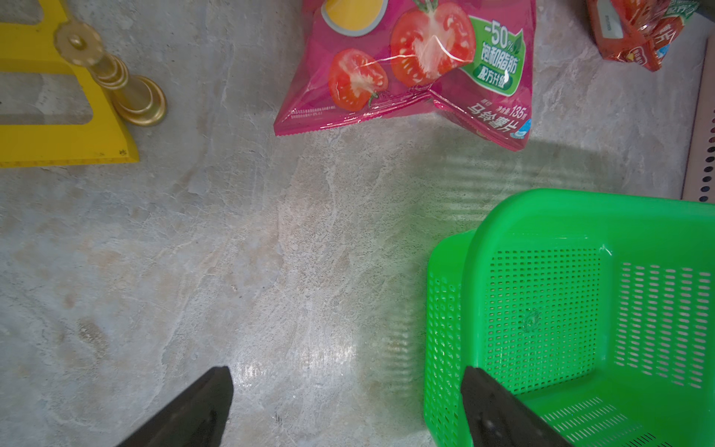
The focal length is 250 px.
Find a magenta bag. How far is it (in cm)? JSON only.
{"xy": [396, 58], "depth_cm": 14.8}
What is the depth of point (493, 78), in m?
0.166
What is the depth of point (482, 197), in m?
0.276
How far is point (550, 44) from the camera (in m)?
0.298
